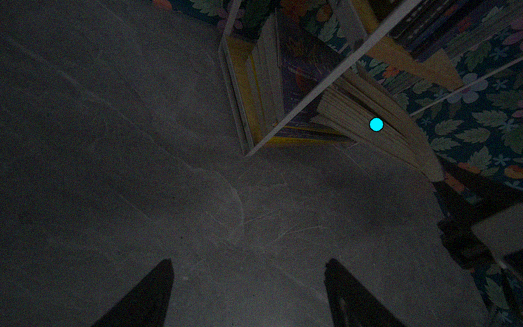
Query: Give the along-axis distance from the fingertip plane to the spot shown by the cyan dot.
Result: 14.1 centimetres
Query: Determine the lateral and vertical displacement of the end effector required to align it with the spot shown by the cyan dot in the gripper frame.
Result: right: 14.5 centimetres / up: 3.4 centimetres
